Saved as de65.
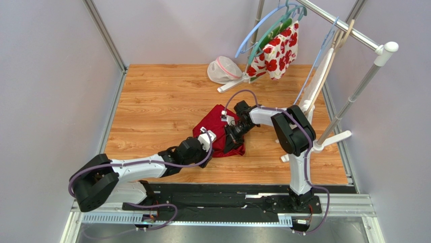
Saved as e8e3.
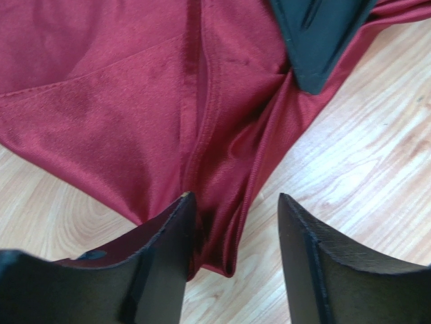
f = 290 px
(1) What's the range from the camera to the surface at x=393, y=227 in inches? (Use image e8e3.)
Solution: ~7 inches
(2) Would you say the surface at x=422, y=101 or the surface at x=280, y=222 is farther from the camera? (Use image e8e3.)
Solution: the surface at x=422, y=101
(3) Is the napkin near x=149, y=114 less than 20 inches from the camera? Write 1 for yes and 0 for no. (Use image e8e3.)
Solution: 1
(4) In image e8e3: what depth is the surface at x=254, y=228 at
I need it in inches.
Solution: ~7 inches
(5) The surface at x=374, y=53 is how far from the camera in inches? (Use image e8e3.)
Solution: ~7 inches
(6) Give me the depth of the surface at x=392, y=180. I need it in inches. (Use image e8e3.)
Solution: ~7 inches
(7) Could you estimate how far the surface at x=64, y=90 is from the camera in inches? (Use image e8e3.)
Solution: ~7 inches
